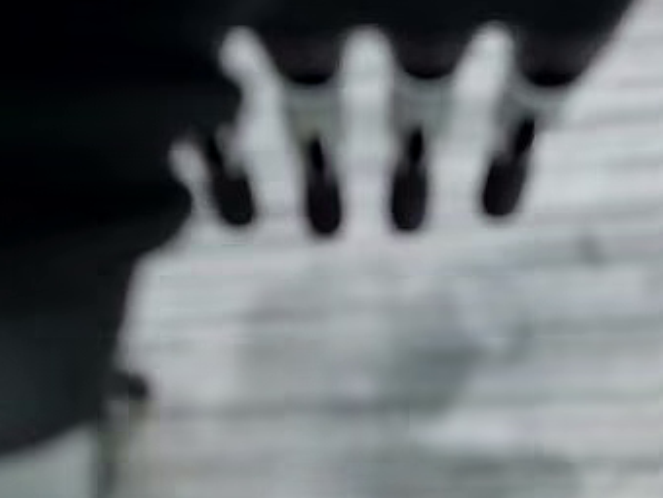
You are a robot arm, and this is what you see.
Find the distance between pixel 447,430 and the camera. Reply in plain English. Answer: It's roughly 591 millimeters from the lens.
hey which is further back, pixel 277,457 or pixel 285,170
Reply in plain English. Answer: Pixel 285,170 is further away.
Measure the straight-line distance from pixel 285,170 to pixel 338,211. Reply in plain English. Answer: Straight line: 571 millimeters.
From where this photo was taken, how far away is pixel 467,217? Reply in plain English. Answer: Pixel 467,217 sits about 669 millimeters away.
From the camera, how far is pixel 439,276? Reply in plain English. Answer: That's 652 millimeters.
Which is closer to the camera if you compare pixel 338,211 and pixel 273,485? Reply in plain English. Answer: Pixel 338,211 is nearer.
